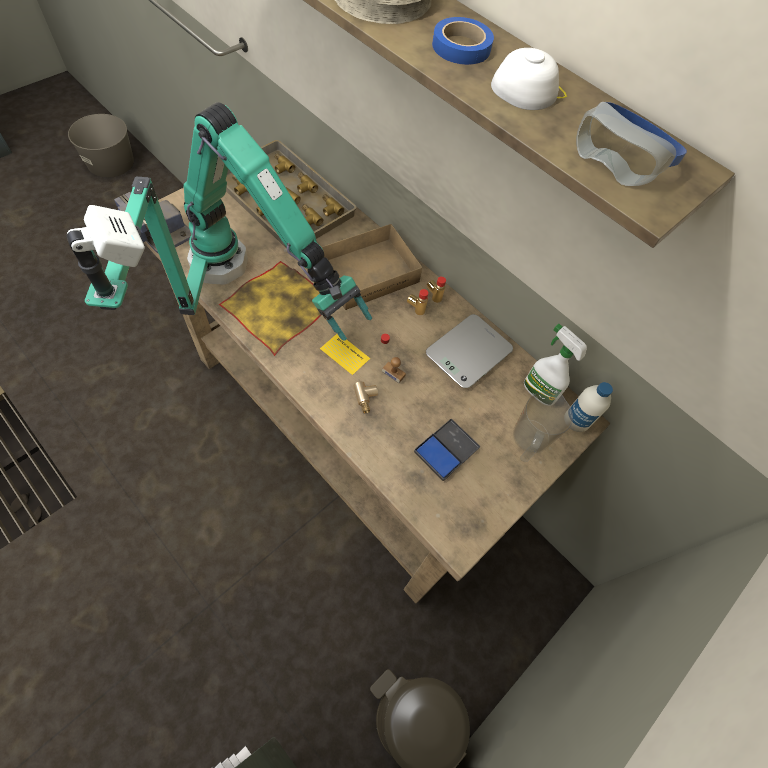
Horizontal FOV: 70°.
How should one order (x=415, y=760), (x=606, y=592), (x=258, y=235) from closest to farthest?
1. (x=415, y=760)
2. (x=258, y=235)
3. (x=606, y=592)

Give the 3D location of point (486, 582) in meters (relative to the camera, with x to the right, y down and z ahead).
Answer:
(0.402, 0.779, 2.142)

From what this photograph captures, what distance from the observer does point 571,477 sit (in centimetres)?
183.8

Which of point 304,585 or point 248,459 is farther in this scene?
point 248,459

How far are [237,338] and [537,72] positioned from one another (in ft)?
3.341

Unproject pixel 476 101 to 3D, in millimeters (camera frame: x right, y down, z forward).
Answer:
(163, -497, 960)

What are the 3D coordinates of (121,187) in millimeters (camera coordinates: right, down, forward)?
(-1449, -1085, 3014)

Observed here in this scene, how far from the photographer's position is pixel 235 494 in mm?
2232

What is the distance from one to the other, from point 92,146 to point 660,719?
3.585 metres

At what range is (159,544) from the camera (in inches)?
83.17

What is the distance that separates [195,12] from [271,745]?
2.392m

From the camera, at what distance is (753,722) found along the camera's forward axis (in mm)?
766

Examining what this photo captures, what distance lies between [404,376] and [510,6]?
2.868ft

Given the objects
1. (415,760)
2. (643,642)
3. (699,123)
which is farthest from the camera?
(415,760)

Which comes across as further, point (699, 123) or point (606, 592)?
point (606, 592)

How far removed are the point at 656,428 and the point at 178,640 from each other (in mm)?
1739

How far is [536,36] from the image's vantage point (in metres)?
1.044

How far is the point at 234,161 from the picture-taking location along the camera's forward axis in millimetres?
1183

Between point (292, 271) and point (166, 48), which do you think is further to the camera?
point (166, 48)

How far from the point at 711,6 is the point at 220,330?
1.945m

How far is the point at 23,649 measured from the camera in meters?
1.905

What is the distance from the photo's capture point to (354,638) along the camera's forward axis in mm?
2007

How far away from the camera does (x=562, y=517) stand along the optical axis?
80.36 inches
